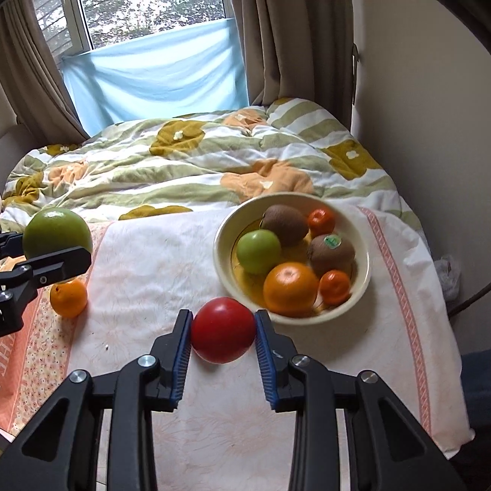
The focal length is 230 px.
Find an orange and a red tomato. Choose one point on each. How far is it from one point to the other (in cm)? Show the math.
Orange: at (68, 297), depth ~ 25.8 cm
Red tomato: at (223, 334), depth ~ 10.0 cm
Gap in the image plane ~ 20.5 cm
Depth gap = 25.8 - 10.0 = 15.8 cm
Distance = sqrt(gap in the image plane**2 + depth gap**2) = sqrt(20.5**2 + 15.8**2) = 25.9 cm
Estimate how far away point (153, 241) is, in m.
0.35
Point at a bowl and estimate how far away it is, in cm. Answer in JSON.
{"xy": [361, 287], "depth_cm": 22.4}
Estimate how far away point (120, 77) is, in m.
1.01
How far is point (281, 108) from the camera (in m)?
0.91
